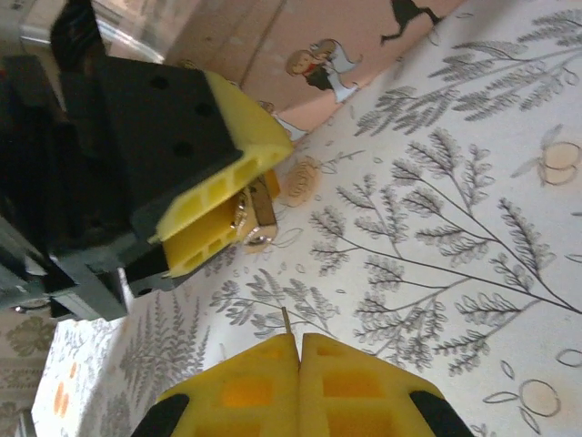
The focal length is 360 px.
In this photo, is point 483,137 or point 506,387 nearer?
point 506,387

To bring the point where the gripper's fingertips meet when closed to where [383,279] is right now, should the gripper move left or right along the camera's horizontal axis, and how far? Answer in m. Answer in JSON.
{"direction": "right", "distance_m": 0.034}

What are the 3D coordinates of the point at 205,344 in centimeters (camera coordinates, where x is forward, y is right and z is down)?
(22.6, -5.7, 8.1)

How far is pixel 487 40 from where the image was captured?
0.134 metres

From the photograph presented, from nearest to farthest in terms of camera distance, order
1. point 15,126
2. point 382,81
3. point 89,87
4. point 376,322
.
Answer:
point 15,126, point 89,87, point 376,322, point 382,81

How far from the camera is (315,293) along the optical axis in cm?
16.7

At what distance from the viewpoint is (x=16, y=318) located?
0.605 meters

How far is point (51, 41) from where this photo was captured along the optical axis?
0.419 ft

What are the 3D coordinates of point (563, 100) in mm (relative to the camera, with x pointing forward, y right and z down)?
(110, 84, -37)

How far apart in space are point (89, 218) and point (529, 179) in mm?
130

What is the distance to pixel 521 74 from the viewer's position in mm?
122

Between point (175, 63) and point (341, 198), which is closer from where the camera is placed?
point (175, 63)

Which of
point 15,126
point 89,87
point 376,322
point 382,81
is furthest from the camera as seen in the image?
point 382,81

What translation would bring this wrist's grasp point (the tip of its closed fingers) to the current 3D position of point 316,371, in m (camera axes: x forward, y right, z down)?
(-0.023, 0.003, -0.005)

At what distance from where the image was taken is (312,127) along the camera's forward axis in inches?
7.90

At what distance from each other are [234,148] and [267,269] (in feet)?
0.341

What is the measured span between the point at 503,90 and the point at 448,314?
0.266 ft

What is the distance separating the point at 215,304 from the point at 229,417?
178mm

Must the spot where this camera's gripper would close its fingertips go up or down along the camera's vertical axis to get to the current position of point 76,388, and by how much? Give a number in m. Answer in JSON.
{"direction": "down", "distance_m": 0.160}

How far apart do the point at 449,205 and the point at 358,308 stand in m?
0.054

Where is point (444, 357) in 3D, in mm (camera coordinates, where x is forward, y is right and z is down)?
(116, 50, 46)

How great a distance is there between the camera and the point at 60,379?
1.544 ft

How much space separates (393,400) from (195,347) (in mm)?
198

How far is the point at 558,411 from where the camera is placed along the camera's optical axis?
0.091 metres

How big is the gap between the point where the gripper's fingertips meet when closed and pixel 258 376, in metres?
0.025

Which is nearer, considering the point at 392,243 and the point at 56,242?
the point at 56,242

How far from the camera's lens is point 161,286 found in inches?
5.56
